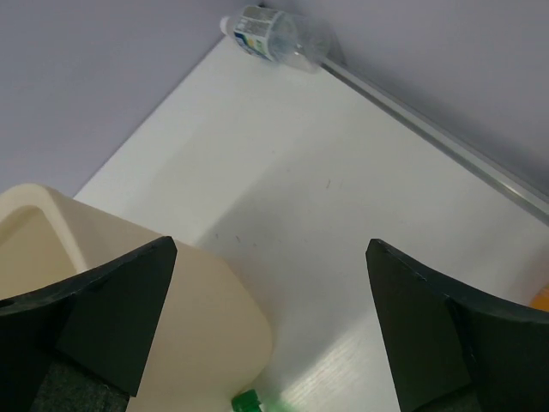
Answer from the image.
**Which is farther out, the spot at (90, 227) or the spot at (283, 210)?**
the spot at (283, 210)

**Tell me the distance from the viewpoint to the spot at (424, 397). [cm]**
8.9 centimetres

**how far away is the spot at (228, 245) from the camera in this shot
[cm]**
48.0 centimetres

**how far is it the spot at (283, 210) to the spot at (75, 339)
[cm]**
38.7 centimetres

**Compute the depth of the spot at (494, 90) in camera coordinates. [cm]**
32.8 centimetres

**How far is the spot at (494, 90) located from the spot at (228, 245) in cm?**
36.6 centimetres

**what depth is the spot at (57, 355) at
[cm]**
7.6 centimetres

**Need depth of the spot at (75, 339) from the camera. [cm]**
8.3 centimetres

